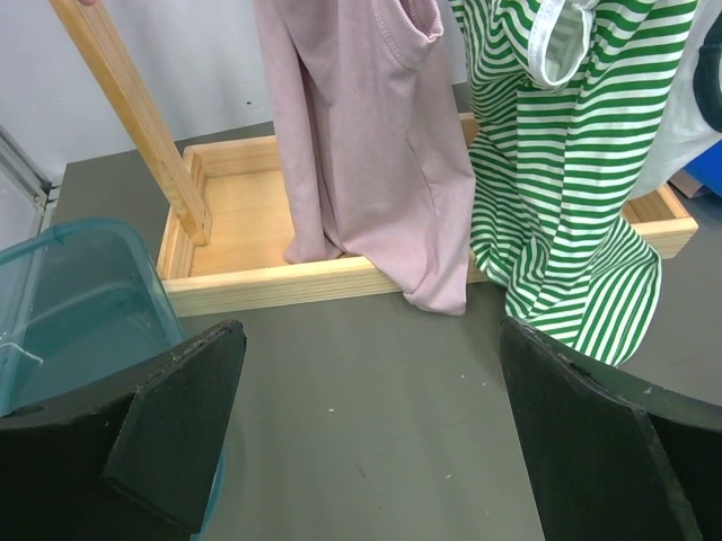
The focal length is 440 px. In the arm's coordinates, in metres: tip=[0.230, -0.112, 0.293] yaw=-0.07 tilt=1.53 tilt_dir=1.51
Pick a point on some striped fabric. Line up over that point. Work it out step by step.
Striped fabric: at (570, 78)
Spot straight below the gripper: (389, 496)
Offset right in the image ≈ 0.120 m
Offset up in the image ≈ 0.180 m
Image right, in the arm's axes = (cos(yaw), sin(yaw)) = (cos(-0.07), sin(-0.07)) = (0.998, -0.070)
Image up, in the arm's axes = (-sin(yaw), cos(yaw)) = (0.070, 0.998)
Move = offset right × image right + offset up × image up = 0.120 × (0.998, -0.070) + 0.180 × (0.070, 0.998) = (0.132, 0.171) m
Goal = tip + move = (0.230, -0.112) + (0.132, 0.171) = (0.362, 0.059) m
Length of the move = √(0.132² + 0.171²) = 0.216 m
Already lined up (within 0.02 m)? 0.216 ≥ 0.02, so no
